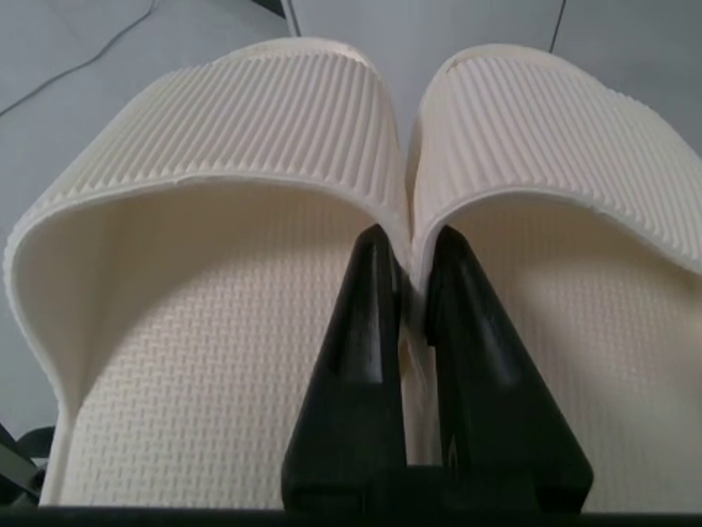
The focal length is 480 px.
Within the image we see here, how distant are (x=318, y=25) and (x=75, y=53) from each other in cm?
92.8

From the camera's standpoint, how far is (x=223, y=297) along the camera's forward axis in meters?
0.161

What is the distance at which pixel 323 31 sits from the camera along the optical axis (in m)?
0.466

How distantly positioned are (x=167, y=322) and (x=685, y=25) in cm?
28.0

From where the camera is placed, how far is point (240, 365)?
0.140 meters

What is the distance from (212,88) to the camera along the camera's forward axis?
0.160 meters

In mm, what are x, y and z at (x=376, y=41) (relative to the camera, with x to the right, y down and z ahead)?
(22, -197, 418)

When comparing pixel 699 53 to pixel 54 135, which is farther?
pixel 54 135

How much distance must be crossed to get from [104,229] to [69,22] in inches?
51.40

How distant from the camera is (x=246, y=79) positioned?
0.557 feet

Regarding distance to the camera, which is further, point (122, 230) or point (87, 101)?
point (87, 101)

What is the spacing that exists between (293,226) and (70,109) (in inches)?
43.69

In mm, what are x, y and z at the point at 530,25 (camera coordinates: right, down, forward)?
(116, -154, 299)

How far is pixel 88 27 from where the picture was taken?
3.771 ft

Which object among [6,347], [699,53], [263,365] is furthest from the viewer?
[6,347]

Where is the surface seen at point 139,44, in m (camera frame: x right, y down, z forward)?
(-0.479, -0.497, 1.090)

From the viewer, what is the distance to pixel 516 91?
16.2 cm

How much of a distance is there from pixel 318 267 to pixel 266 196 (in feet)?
0.098

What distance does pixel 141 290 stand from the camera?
0.163 m

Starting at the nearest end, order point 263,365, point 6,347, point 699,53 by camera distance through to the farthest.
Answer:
1. point 263,365
2. point 699,53
3. point 6,347

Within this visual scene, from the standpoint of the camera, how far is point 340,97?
15.7 centimetres

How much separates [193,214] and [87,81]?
1.123 metres

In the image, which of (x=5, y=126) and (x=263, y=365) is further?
(x=5, y=126)
